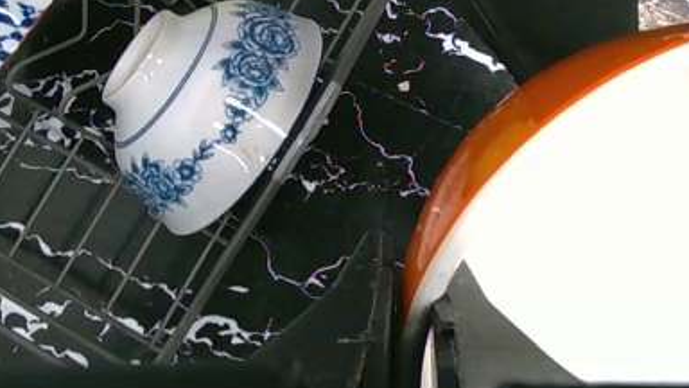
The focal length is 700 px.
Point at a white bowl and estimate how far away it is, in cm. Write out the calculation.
Location: (207, 92)
Opposite edges: (136, 192), (269, 5)
Size in pixels = √((269 − 136)² + (192 − 5)²) = 229 px
True size ≈ 9.9 cm
Distance from the camera = focal length × true size ÷ size in pixels = 700 × 9.9 ÷ 229 = 30.3 cm
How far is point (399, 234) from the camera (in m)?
0.379
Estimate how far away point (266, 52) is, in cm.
28.8
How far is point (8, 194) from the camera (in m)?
0.386
